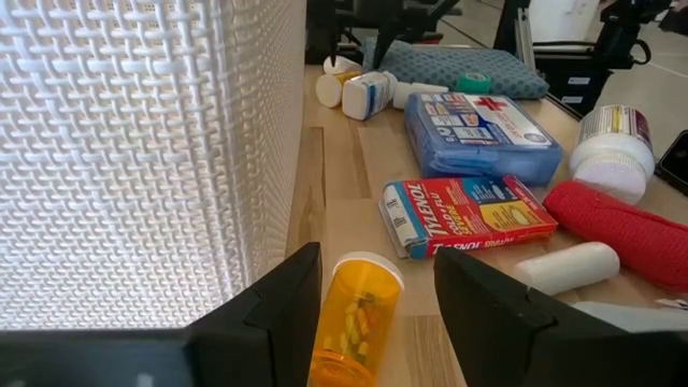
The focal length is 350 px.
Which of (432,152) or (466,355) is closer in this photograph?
(466,355)

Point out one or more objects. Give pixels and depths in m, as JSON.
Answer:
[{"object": "orange vial", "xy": [348, 316], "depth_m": 0.214}]

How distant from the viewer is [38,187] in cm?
13.5

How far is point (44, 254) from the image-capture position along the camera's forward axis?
15.8 centimetres

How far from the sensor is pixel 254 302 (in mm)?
67

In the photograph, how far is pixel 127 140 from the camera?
4.91 inches

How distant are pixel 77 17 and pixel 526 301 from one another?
0.452 feet

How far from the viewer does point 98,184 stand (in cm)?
13.7

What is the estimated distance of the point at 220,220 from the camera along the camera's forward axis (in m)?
0.153

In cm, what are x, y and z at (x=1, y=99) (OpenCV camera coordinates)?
(-11.2, -3.2, 11.2)

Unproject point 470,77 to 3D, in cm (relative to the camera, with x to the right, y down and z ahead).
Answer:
(22.7, -21.9, 64.0)

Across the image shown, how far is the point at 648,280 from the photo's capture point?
284mm

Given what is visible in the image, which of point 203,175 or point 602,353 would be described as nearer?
point 602,353

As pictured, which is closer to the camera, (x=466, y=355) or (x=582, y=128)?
(x=466, y=355)

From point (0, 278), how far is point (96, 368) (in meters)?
0.193

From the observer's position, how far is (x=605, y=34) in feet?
2.675

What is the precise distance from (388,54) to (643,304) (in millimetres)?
617

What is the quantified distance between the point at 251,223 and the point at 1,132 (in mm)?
92
